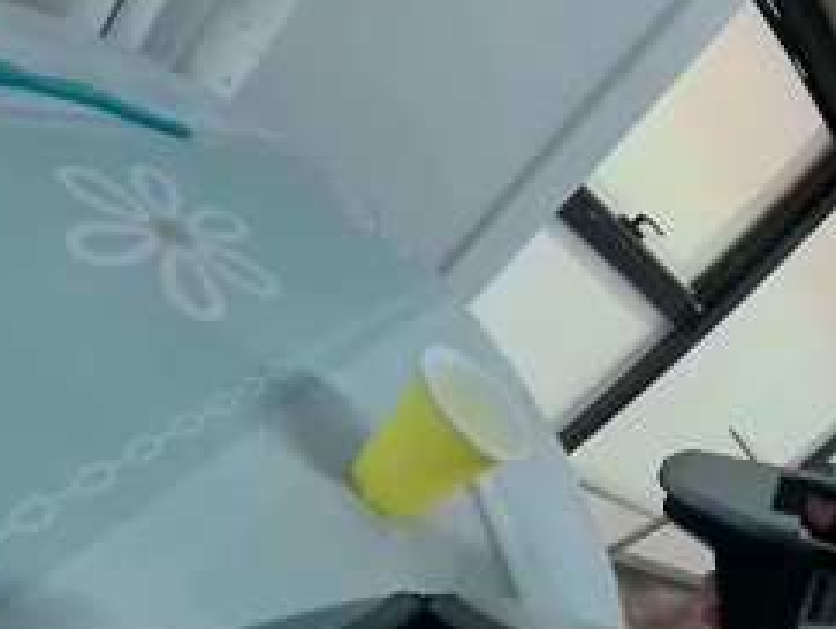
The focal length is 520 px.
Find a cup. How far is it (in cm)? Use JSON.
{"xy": [454, 426], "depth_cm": 23.8}
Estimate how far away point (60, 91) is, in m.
0.34
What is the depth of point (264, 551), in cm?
20.8
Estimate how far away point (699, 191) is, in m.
1.42
